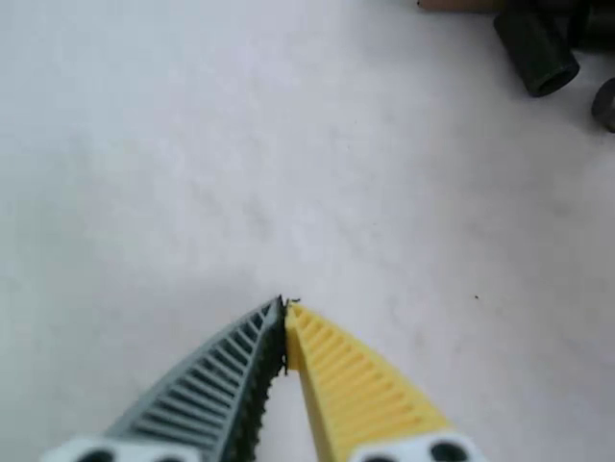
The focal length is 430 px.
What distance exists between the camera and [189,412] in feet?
0.281

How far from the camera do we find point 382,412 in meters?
0.088

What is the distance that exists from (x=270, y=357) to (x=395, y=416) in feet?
0.129

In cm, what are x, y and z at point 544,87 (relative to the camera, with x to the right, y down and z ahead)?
(11.6, -7.0, 21.4)

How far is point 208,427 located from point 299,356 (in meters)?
0.038

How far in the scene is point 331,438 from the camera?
0.082 meters

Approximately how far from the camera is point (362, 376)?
9.9 cm

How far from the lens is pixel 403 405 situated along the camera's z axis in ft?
0.294

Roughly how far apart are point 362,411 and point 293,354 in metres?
0.036

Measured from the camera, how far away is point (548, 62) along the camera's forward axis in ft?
0.672

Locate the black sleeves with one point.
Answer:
(537, 46)

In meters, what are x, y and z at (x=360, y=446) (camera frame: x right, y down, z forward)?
(0.010, 0.039, 0.079)

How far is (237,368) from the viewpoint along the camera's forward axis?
101mm

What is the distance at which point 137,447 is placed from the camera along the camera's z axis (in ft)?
0.244
